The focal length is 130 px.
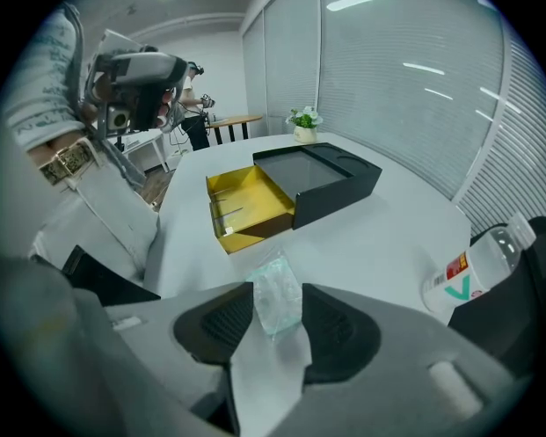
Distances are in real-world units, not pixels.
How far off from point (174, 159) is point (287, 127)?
2289mm

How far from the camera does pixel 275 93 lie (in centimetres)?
130.9

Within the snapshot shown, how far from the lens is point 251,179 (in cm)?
34.8

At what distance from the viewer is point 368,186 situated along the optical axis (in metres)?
0.271

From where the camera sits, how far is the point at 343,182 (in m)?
0.213

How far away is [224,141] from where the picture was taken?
9.246 feet

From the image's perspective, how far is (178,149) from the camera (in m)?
2.367

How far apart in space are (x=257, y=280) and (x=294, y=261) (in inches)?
2.48

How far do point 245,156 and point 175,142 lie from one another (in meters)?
3.083

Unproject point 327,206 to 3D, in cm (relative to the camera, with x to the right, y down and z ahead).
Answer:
(10.3, -2.3, 23.9)

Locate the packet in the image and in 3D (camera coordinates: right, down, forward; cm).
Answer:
(276, 309), at (0.4, 11.6, 14.9)

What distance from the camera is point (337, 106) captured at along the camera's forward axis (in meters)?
0.731

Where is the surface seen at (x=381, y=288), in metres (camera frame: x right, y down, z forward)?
(0.166, 0.109, 0.155)

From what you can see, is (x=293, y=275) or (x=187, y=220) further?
(x=187, y=220)

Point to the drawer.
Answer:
[245, 207]

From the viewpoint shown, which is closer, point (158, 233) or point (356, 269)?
point (356, 269)

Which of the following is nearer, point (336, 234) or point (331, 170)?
point (336, 234)

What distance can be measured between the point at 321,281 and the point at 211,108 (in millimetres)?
3417

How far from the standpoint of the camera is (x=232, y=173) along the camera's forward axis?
0.313m
